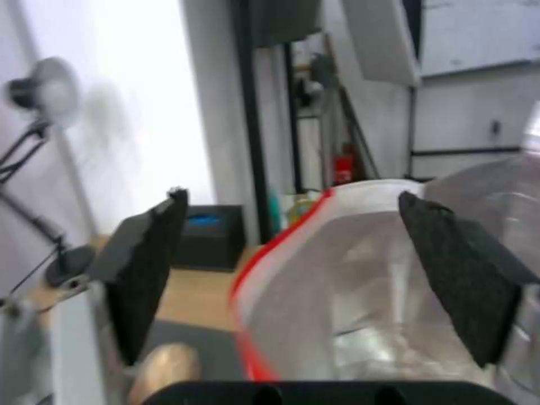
Say the depth of the point at (294, 27). Roughly is fine. Tell me briefly. The depth of the point at (294, 27) is 0.9 m.
Estimate the camera's range to the point at (431, 105). Roughly is fine. Use a full sentence. Relative to the camera, the point at (431, 105) sits at a depth of 2.7 m.
Between the point at (422, 139) and the point at (320, 58), what's closest to the camera? Use a full sentence. Comparing the point at (422, 139) and the point at (320, 58), the smaller distance from the camera belongs to the point at (320, 58).
Of the point at (77, 348) and the point at (463, 121), which is a longer way from the camera? Use a full sentence. Of the two, the point at (77, 348) and the point at (463, 121), the farther is the point at (463, 121).
Tell me how far it is between the point at (294, 27) and the point at (463, 121). Roughly is fine. Use a full sentence. The segment joining the point at (294, 27) and the point at (463, 121) has a length of 2.5 m.
